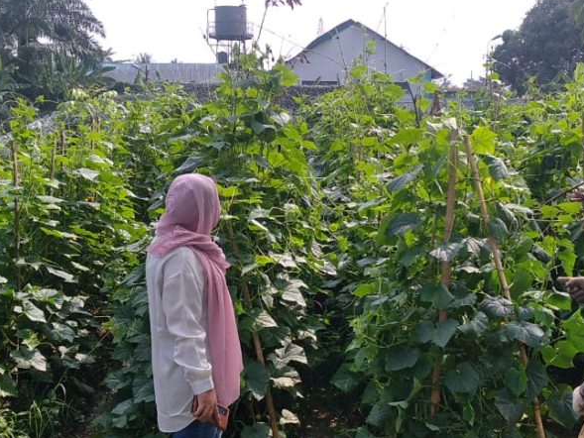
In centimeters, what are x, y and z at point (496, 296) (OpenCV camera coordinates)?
(100, 38, 399)

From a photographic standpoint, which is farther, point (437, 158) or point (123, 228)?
point (123, 228)

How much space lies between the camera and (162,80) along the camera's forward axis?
8978 mm

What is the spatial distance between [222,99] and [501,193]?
1.62m

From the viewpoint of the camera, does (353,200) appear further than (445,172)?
Yes

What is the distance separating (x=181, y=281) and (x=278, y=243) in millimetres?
1378

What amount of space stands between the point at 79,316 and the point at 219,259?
7.95ft

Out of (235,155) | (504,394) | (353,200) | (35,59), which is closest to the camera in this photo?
(504,394)

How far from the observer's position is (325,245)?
578cm

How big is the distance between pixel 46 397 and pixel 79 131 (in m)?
2.43

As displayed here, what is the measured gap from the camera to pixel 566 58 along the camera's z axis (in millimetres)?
42375

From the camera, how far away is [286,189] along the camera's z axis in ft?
15.5

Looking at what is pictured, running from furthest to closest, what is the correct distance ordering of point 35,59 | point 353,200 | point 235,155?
point 35,59 → point 353,200 → point 235,155

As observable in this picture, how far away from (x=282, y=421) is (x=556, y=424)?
155 cm

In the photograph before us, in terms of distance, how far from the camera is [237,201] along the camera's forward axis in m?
4.41

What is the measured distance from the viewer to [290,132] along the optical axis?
4595 mm

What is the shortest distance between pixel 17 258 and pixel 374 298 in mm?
2270

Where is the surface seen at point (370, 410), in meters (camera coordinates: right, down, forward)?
(0.45, 1.10, 4.68)

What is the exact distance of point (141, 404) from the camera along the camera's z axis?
4.43 m

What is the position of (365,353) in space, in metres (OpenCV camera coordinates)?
(0.37, 0.67, 4.09)

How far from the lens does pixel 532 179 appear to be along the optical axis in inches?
216

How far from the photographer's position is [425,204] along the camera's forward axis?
4.11 m

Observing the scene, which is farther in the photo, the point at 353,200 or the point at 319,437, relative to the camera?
the point at 353,200
